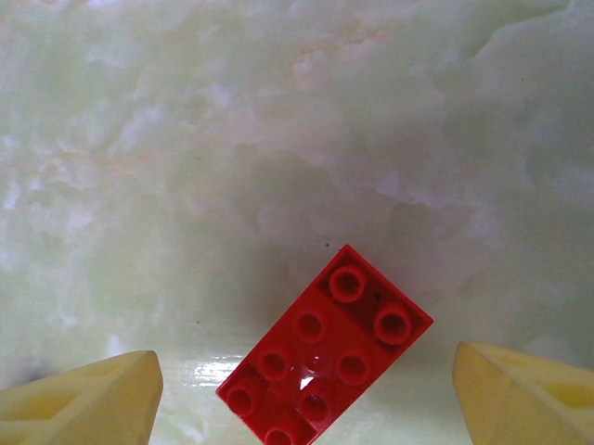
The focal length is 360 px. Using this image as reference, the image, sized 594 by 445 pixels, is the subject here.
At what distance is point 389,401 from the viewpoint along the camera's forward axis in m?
0.118

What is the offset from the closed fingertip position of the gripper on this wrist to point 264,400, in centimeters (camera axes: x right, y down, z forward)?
(-1.2, 1.7, 1.4)

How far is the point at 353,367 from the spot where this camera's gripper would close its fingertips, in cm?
1.5

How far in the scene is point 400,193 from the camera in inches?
4.58

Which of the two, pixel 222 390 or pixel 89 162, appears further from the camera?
pixel 89 162

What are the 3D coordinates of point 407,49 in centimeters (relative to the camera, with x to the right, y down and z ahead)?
(3.5, -5.6, 11.5)

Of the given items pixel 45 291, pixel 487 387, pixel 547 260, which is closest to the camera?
pixel 487 387

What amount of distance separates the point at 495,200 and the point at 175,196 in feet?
0.362

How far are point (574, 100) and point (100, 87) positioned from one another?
167mm

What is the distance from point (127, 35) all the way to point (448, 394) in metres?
0.176

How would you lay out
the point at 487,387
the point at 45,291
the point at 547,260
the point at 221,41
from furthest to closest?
1. the point at 45,291
2. the point at 221,41
3. the point at 547,260
4. the point at 487,387

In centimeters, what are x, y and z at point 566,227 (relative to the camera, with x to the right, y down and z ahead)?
(7.8, 0.1, 10.4)

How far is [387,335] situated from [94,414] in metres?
0.069

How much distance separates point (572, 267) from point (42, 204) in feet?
0.652

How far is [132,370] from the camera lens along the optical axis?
0.263 ft

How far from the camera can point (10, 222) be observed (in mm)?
160

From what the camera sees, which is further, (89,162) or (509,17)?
(89,162)

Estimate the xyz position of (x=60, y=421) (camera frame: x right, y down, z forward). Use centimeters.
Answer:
(-4.0, 3.4, 6.1)

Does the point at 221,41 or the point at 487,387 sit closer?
the point at 487,387

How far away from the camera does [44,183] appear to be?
6.08 inches

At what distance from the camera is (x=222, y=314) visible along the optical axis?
13.3 centimetres

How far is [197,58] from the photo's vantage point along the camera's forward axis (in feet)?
0.441

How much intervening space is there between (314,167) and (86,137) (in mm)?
98

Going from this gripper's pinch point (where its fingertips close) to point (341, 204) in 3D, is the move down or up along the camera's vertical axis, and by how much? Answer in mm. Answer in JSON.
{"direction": "up", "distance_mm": 43}

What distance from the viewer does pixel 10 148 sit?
159 millimetres

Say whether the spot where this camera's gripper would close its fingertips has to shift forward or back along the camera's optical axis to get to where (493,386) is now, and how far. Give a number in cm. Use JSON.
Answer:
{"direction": "back", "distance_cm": 1.8}

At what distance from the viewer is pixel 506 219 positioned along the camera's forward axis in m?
0.108
